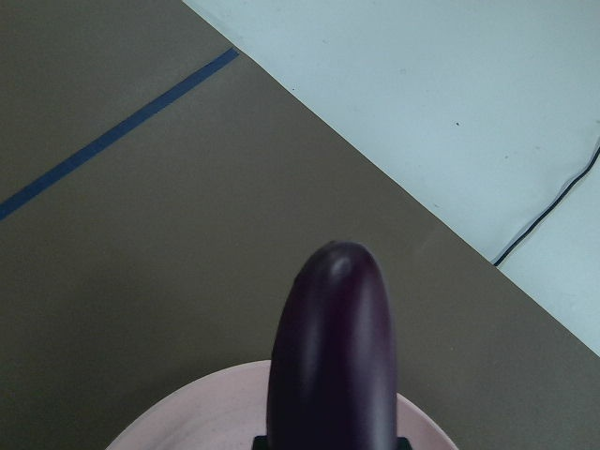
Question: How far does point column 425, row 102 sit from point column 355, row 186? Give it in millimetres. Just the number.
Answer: 173

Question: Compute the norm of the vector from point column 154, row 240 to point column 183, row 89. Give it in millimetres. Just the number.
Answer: 126

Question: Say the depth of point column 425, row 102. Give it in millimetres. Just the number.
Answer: 437

